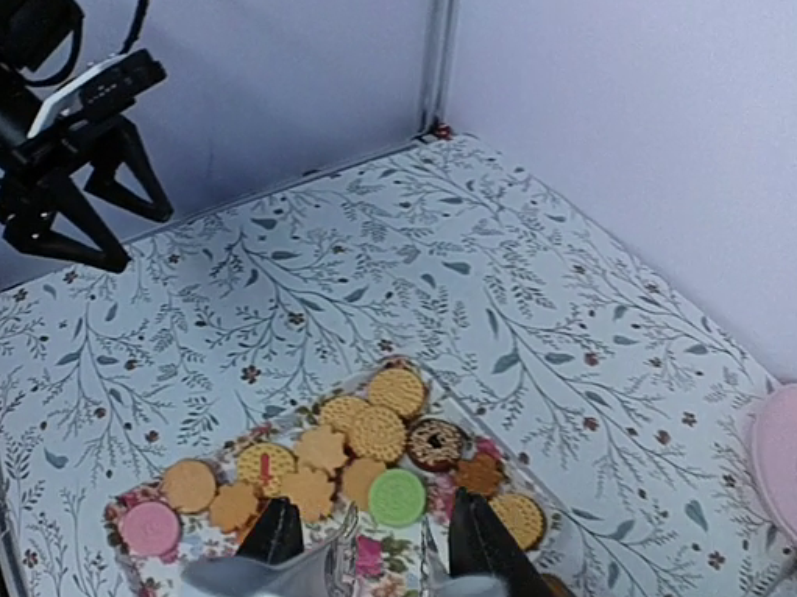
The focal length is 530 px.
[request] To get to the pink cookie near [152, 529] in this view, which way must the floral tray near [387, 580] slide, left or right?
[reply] left
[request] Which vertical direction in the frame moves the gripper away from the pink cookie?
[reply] up
